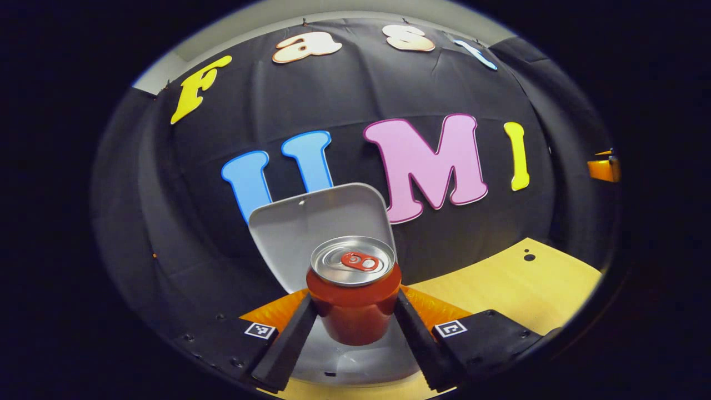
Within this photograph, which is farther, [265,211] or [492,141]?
[492,141]

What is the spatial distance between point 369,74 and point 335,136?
249 mm

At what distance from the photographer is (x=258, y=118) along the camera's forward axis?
38.2 centimetres

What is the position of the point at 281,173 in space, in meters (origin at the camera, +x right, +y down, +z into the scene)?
(-0.189, -0.091, 0.426)

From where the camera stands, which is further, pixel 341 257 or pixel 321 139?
pixel 321 139

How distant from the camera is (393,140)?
42.4cm

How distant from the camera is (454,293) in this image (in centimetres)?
46.1

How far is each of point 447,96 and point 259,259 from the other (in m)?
0.830

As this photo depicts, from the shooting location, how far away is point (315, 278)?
3.90 inches

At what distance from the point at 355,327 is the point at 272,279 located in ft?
1.802

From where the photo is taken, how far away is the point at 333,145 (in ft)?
1.398

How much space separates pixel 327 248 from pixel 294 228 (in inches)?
5.00

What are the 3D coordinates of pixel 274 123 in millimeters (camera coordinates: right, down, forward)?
(-215, -245, 394)

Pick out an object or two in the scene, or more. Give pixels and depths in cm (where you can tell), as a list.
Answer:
- pop can [354,295]: 8.7 cm
- garbage bin [361,363]

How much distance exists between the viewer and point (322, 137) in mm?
414

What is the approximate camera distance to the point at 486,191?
0.455m

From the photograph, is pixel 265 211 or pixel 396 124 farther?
pixel 396 124

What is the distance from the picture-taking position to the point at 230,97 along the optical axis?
13.76 inches
